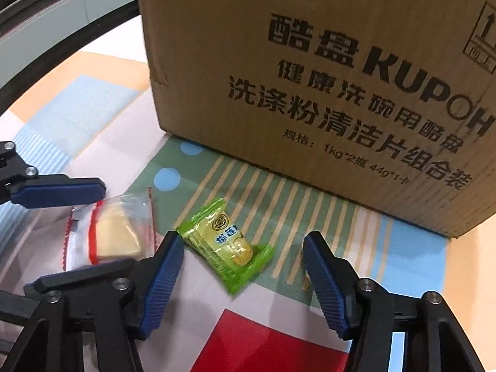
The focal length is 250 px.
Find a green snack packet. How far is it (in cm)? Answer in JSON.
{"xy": [210, 232], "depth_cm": 12.1}
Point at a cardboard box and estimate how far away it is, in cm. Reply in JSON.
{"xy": [333, 41], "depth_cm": 7.7}
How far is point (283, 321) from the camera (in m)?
0.11
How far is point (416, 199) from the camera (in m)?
0.12
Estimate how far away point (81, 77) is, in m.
0.22
